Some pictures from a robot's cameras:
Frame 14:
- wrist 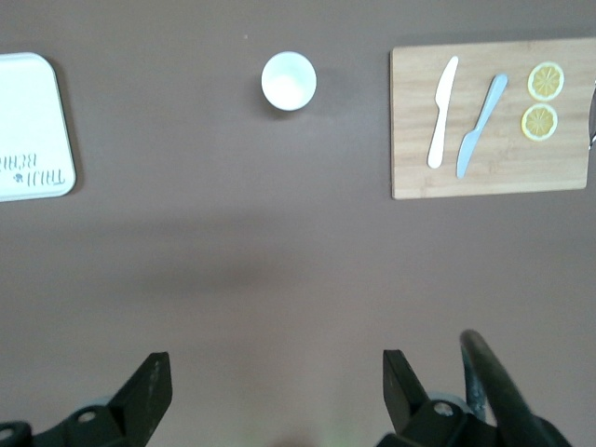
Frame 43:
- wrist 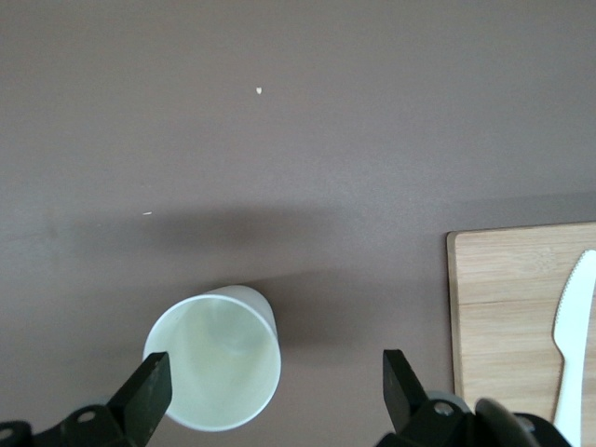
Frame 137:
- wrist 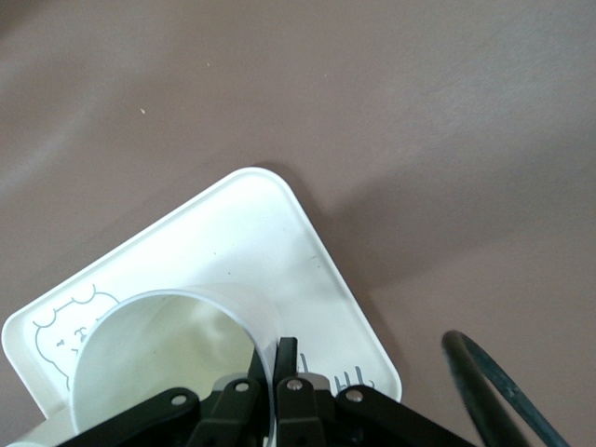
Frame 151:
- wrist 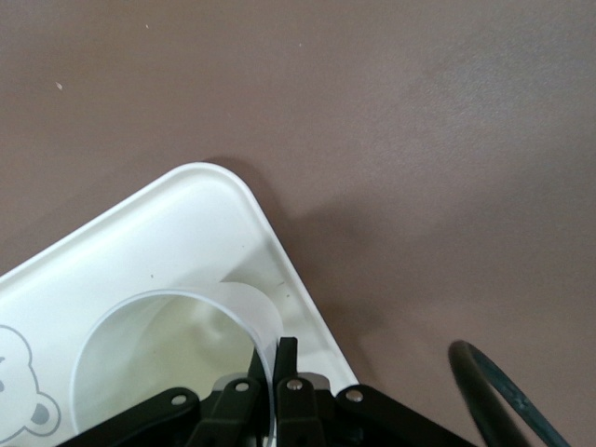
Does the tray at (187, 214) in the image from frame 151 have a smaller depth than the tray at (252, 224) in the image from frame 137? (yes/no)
yes

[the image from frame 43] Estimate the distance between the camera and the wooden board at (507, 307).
258 mm

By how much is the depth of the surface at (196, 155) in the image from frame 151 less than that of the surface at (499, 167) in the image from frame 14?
388 mm

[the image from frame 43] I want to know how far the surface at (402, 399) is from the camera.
118 mm

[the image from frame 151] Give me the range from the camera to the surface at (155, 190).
203 mm

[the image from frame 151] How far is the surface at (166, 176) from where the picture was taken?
199 mm

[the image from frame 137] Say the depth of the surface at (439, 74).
242 mm

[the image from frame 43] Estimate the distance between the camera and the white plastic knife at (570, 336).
257 mm

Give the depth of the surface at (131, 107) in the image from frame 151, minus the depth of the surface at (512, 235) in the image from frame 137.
-41 mm

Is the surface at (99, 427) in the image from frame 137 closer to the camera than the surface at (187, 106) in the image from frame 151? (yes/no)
yes

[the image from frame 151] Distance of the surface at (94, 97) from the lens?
210 mm

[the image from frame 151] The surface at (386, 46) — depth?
188 mm

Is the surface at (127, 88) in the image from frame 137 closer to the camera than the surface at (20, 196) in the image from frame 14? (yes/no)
yes

